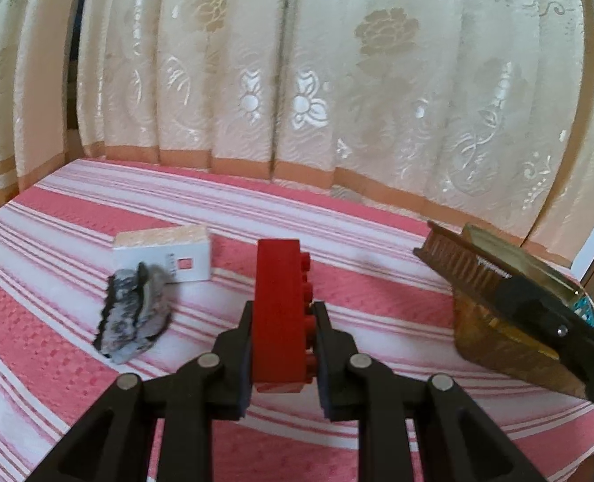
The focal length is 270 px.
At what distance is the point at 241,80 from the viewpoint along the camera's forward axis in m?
0.307

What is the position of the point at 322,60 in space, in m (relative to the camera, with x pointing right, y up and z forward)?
(0.034, 0.221, 0.278)

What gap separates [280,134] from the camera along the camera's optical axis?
35.3 centimetres

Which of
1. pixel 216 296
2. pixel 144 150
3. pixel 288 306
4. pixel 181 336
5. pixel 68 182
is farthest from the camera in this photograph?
pixel 144 150

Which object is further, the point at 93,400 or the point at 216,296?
the point at 216,296

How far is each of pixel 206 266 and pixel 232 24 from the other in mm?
303

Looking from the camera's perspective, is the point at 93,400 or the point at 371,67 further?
the point at 371,67

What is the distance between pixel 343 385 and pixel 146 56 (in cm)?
44.7

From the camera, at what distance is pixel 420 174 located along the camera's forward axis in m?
0.368

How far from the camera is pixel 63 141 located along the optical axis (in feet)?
1.103

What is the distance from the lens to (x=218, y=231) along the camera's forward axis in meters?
0.278

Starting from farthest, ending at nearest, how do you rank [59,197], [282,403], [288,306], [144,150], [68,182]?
[144,150] > [68,182] > [59,197] > [282,403] > [288,306]

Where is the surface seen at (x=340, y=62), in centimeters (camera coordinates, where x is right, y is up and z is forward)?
(5.7, 22.4, 28.4)

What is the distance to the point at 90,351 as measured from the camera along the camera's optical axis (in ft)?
0.437

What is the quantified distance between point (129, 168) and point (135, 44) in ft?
0.673

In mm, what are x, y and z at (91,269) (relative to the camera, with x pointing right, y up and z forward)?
(-183, -25, 191)

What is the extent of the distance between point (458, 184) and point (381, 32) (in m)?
0.259

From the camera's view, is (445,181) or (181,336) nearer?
(181,336)

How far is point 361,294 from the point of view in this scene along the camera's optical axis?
242 millimetres

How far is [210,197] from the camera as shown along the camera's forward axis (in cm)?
33.4

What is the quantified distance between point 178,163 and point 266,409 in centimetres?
38.2

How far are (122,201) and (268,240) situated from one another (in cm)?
27.1

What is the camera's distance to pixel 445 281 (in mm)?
284
